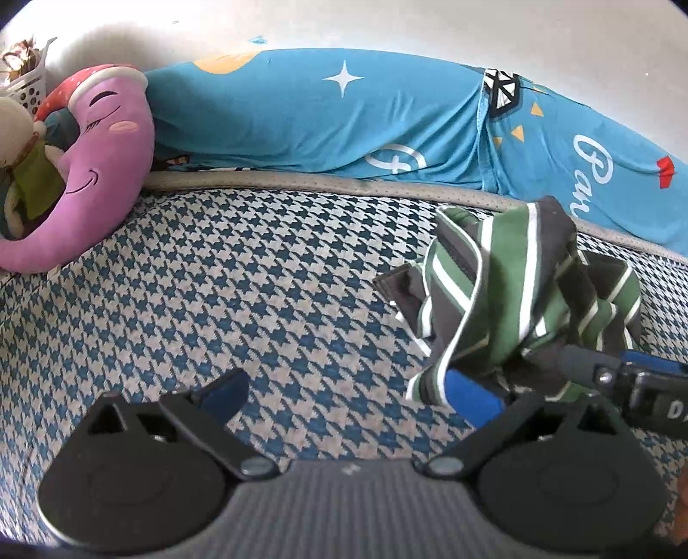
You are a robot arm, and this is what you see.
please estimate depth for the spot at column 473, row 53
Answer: The depth is 32.8 cm.
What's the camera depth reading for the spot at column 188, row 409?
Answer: That's 7.9 cm.
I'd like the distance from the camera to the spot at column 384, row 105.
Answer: Around 33.4 cm.
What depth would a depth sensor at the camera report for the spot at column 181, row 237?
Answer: 31.1 cm or so.
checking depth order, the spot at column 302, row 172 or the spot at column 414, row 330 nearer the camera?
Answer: The spot at column 414, row 330 is in front.
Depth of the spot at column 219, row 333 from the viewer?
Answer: The depth is 24.4 cm.
